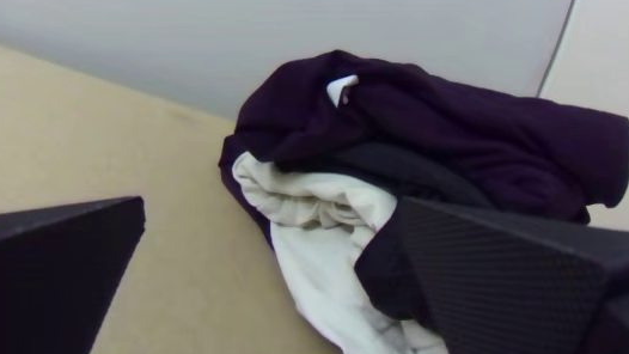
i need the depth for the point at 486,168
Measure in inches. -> 9.2 inches.
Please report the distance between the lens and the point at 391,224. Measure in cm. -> It's roughly 23.5 centimeters from the lens.
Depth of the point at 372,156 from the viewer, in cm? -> The depth is 27.3 centimeters.
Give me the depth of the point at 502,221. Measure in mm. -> Roughly 74 millimeters from the viewpoint.
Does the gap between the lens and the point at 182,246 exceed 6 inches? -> Yep
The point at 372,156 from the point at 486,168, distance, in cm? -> Roughly 7.7 centimeters.
